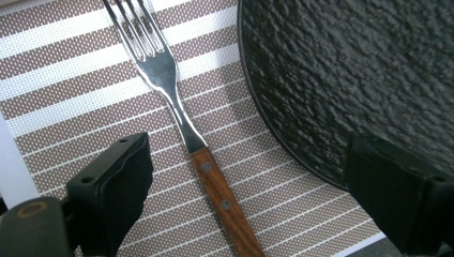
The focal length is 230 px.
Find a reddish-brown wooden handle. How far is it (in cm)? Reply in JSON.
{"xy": [237, 227], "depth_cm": 15.2}
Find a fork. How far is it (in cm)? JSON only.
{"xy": [150, 50], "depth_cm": 14.5}
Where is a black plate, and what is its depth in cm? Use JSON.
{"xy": [347, 61], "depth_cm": 15.2}
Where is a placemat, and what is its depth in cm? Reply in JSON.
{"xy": [79, 102], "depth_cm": 14.3}
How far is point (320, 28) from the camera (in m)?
0.148
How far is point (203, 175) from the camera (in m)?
0.147
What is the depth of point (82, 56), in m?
0.141
